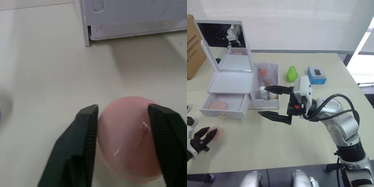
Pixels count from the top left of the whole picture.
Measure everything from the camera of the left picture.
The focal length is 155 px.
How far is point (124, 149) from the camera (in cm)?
8.1
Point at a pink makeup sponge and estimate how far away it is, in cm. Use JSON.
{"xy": [127, 140], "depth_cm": 8.4}
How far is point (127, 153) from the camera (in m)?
0.080
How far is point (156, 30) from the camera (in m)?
0.180
